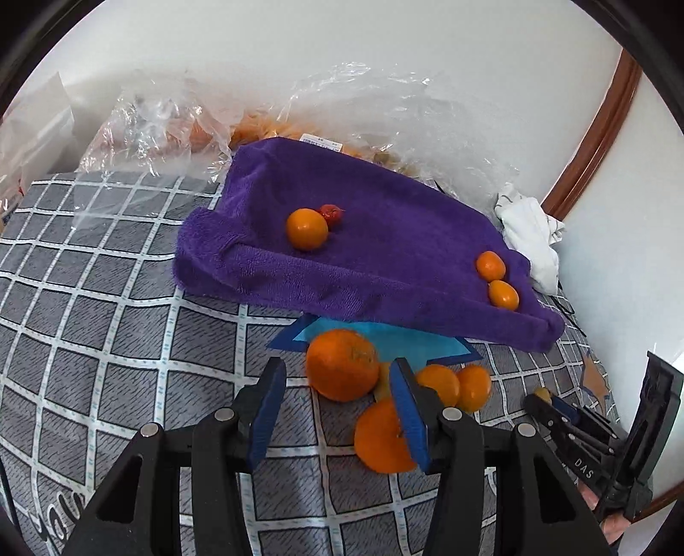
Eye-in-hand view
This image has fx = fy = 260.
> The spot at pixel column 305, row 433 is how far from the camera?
Close to 4.8 inches.
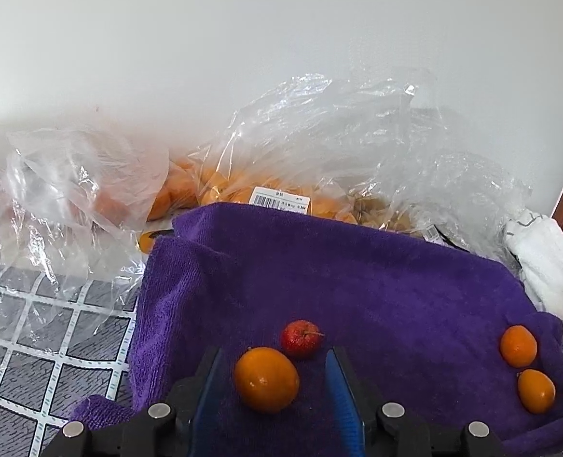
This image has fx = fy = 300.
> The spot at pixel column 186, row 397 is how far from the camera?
Close to 2.9 inches.
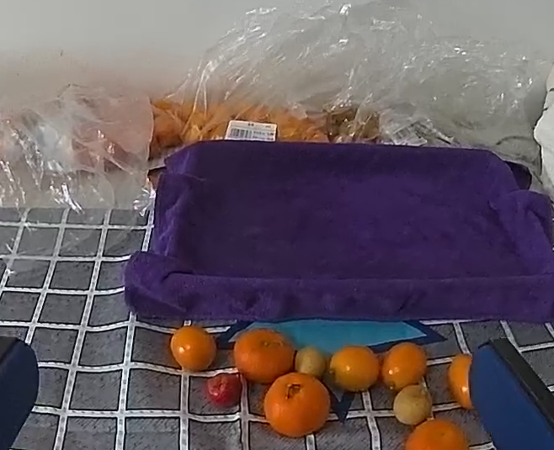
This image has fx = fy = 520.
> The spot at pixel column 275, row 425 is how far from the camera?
Close to 12.2 inches.
